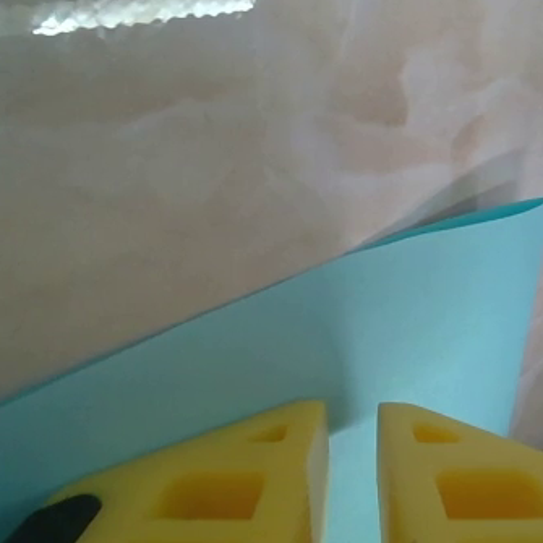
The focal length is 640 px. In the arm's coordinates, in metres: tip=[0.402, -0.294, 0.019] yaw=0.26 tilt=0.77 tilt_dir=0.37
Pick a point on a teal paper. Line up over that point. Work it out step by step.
Teal paper: at (414, 318)
Going straight down, the gripper lands at: (338, 422)
Error right in the picture ≈ 0.016 m
Error up in the picture ≈ 0.012 m
Picture right, in the arm's axes = (cos(yaw), sin(yaw)) = (cos(0.26), sin(0.26)) = (0.966, 0.257)
Picture up, in the arm's axes = (-sin(yaw), cos(yaw)) = (-0.257, 0.966)
Move = error right * picture right + error up * picture up = 0.016 * (0.966, 0.257) + 0.012 * (-0.257, 0.966) = (0.012, 0.016) m
Target = tip + move = (0.402, -0.294) + (0.012, 0.016) = (0.414, -0.278) m
Distance to move = sqrt(0.012^2 + 0.016^2) = 0.02000 m
Lined up to begin with (within 0.02 m)? 0.02000 >= 0.02, so no
